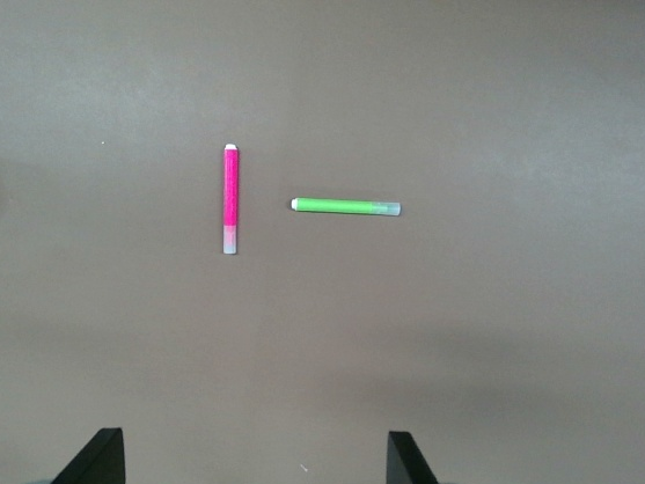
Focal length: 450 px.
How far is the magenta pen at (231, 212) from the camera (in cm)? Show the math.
Real span ≈ 13.5 cm
Edge pixels: (231, 144), (231, 254)
Span in pixels = 254 − 144 = 110 px
Distance from the camera = focal length × real span ÷ span in pixels = 450 × 13.5 ÷ 110 = 55.2 cm
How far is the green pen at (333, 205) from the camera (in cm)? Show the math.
Real span ≈ 13.4 cm
Edge pixels: (291, 204), (399, 209)
Span in pixels = √((399 − 291)² + (209 − 204)²) = 108 px
Distance from the camera = focal length × real span ÷ span in pixels = 450 × 13.4 ÷ 108 = 55.8 cm
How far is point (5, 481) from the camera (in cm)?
64.7
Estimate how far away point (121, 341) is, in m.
0.60
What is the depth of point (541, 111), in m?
0.53
